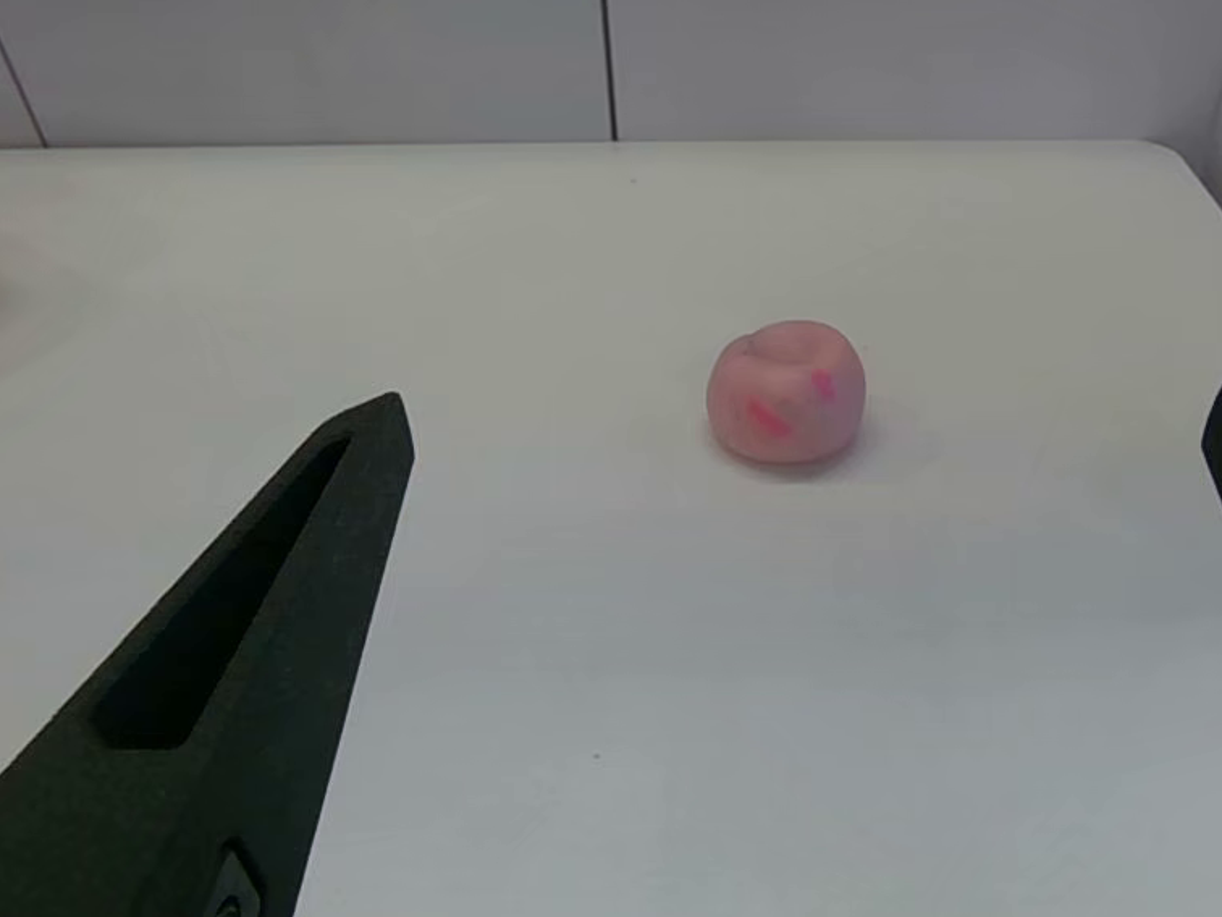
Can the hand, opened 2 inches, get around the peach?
no
